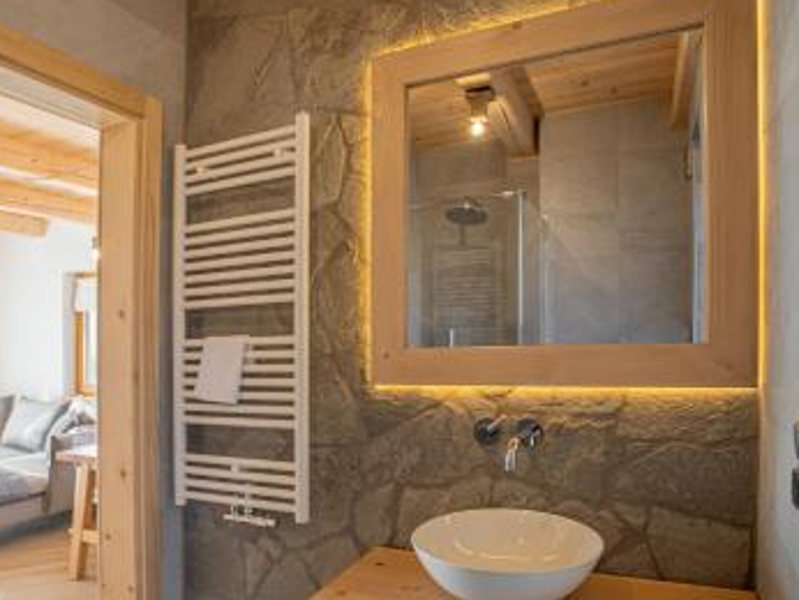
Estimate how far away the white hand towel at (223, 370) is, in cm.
201.0
